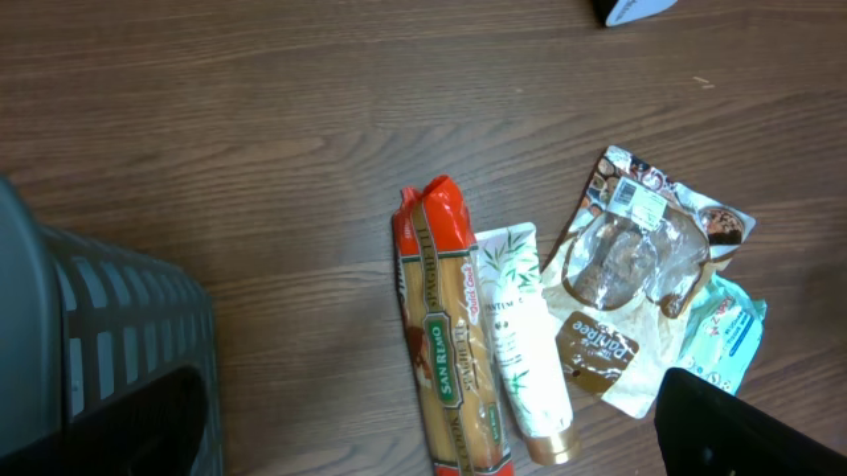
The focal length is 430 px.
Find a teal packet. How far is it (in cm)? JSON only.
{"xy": [724, 329], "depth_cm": 42.1}
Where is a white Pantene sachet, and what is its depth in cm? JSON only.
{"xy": [524, 323], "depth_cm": 36.3}
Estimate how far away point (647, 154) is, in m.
0.451
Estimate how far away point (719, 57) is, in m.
0.473
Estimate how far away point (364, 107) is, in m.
0.409
